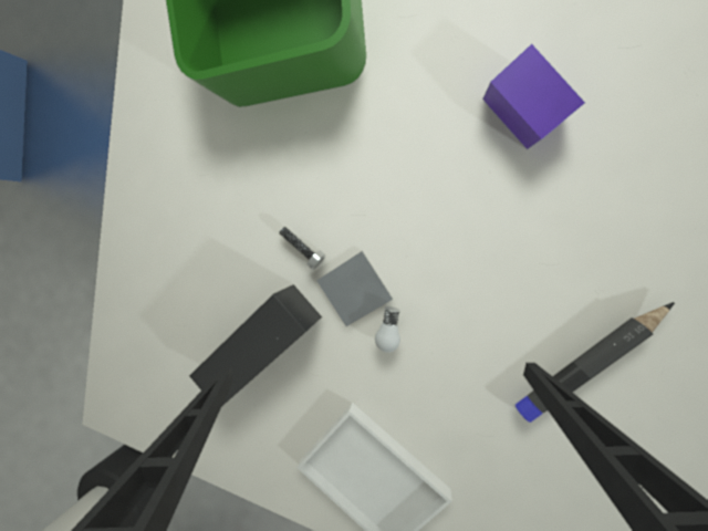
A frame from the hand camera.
How far into the scene is the bolt at pixel (303, 248), counting from the camera? Reply in plain English. -> As far as I can tell, the bolt at pixel (303, 248) is 28.7 centimetres from the camera.
Could you estimate how far the spot at (143, 448) is from the camera? Reply in plain English. -> The image puts the spot at (143, 448) at a depth of 38.0 centimetres.
Let me know the depth of the tile at pixel (354, 289). Reply in plain English. -> Measured from the camera, the tile at pixel (354, 289) is 29.1 centimetres away.
From where this photo was taken, how far away is the tray at pixel (373, 476)? Reply in plain English. -> The camera sees the tray at pixel (373, 476) at a depth of 31.4 centimetres.
Report the depth value at the block at pixel (259, 340). Reply in plain English. -> From the lens, the block at pixel (259, 340) is about 27.4 centimetres away.
For this image, determine the depth of the spot at (439, 183). Reply in plain English. -> In this image, the depth of the spot at (439, 183) is roughly 26.7 centimetres.
how far between the bulb at pixel (388, 331) and the tray at pixel (373, 476)
Reply in plain English. -> The estimated distance from the tray at pixel (373, 476) to the bulb at pixel (388, 331) is 15.9 centimetres.
How much distance separates the camera from the bulb at pixel (388, 331)? Reply in plain English. -> The distance from the camera to the bulb at pixel (388, 331) is 27.3 centimetres.
